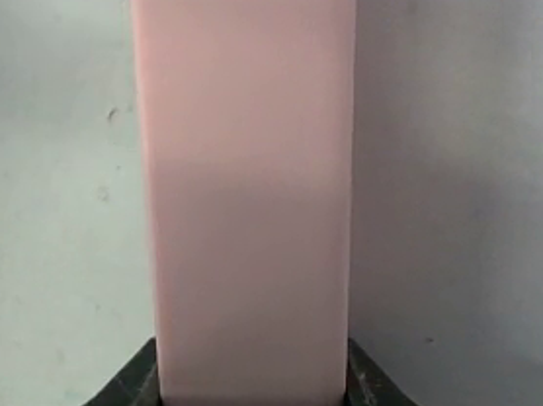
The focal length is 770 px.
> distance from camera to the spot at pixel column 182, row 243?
I'd say 10.0 centimeters.
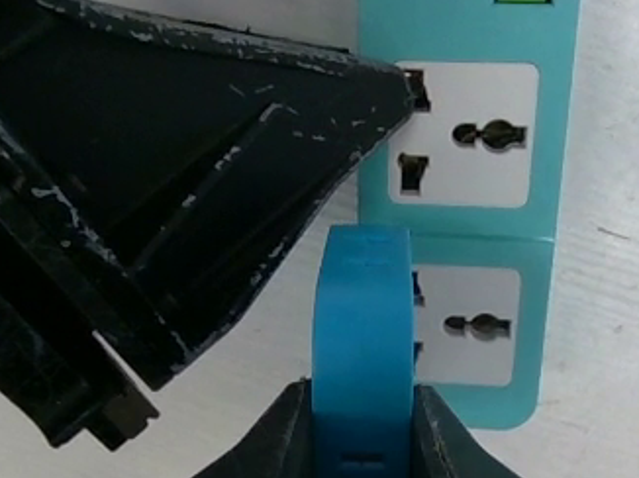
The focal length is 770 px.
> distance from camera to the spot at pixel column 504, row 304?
I'd say 18.9 centimeters.
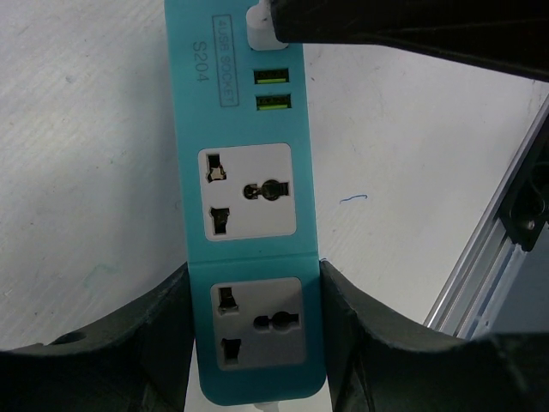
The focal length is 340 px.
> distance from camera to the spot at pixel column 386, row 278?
I'd say 23.7 centimeters.
